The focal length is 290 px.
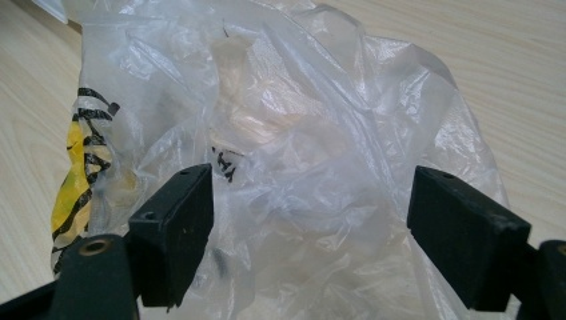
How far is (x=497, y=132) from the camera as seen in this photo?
21.2cm

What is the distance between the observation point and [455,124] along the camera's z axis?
17.3 cm

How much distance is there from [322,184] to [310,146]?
36 millimetres

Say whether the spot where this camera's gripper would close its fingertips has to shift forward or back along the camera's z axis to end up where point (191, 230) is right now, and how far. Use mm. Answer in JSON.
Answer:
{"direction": "back", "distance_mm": 31}

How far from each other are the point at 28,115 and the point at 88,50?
0.424 feet

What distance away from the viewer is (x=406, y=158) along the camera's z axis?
0.178 m

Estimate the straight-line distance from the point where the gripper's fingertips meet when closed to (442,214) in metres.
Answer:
0.048

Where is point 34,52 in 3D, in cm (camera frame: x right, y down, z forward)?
(-26.4, -11.4, 30.6)

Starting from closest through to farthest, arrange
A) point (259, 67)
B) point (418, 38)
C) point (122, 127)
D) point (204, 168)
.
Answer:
point (204, 168)
point (122, 127)
point (259, 67)
point (418, 38)

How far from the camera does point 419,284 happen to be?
15.5 cm

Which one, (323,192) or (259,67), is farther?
(259,67)

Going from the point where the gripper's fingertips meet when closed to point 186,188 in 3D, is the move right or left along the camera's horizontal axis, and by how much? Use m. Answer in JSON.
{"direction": "left", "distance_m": 0.036}

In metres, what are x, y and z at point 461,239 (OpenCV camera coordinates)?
(0.046, 0.021, 0.074)

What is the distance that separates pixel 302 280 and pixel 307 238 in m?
0.024

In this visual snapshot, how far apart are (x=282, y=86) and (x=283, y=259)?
133mm

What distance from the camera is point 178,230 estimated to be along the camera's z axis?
72 mm

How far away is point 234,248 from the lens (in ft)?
0.490

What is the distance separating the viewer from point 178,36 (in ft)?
0.684

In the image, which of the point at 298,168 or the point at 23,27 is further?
the point at 23,27

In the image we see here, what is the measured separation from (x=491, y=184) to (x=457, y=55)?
0.159 meters

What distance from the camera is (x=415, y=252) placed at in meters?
0.160

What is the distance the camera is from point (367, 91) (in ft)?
0.678

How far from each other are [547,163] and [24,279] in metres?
0.346

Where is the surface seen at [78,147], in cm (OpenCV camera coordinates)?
(-12.7, -0.8, 17.8)

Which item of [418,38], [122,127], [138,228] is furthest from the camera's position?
[418,38]

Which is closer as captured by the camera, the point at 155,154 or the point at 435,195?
the point at 435,195

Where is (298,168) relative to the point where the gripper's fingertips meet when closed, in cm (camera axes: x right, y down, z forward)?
(0.1, -0.1, 7.4)
